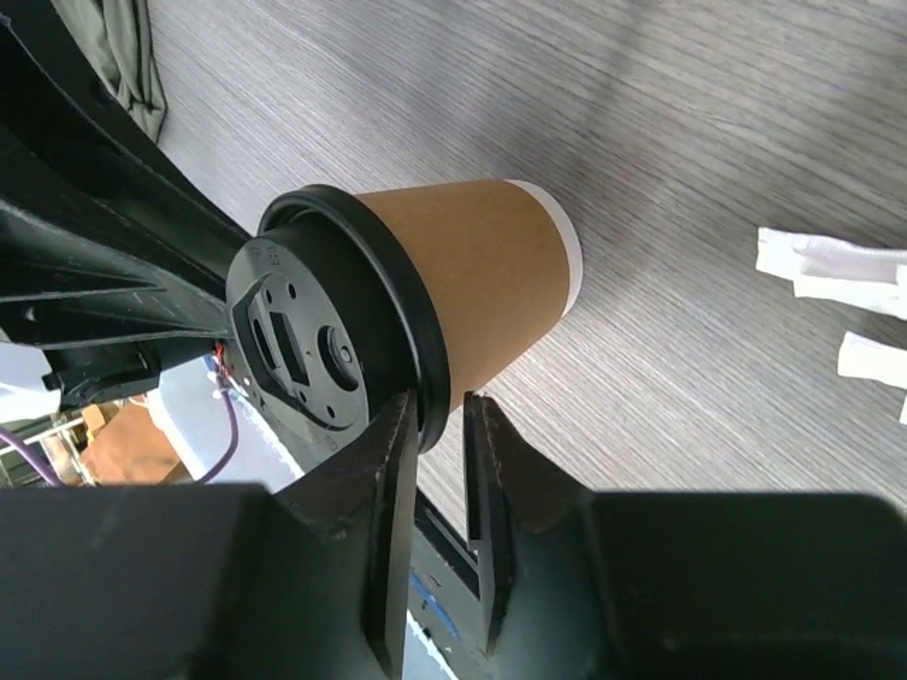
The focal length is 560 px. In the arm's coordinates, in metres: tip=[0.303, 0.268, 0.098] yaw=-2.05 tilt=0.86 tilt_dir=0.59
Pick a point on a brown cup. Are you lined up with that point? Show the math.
Brown cup: pixel (492, 244)
Going straight down, the gripper lands at: (452, 402)
Gap right in the image ≈ -0.018 m, ignoring height (the point only appears right of the landing spot because of the viewpoint)
Gap up in the image ≈ 0.032 m
Image right, in the arm's axes = (cos(yaw), sin(yaw)) = (cos(-2.05), sin(-2.05)) = (-0.461, -0.887)
Image up, in the arm's axes = (-sin(yaw), cos(yaw)) = (0.887, -0.461)
Move = gap right × image right + gap up × image up = -0.018 × (-0.461, -0.887) + 0.032 × (0.887, -0.461) = (0.037, 0.001) m
New position = tip + move = (0.303, 0.268) + (0.037, 0.001) = (0.340, 0.269) m
Distance to move = √(0.037² + 0.001²) = 0.037 m
Lined up (within 0.02 m)? 0.037 ≥ 0.02, so no
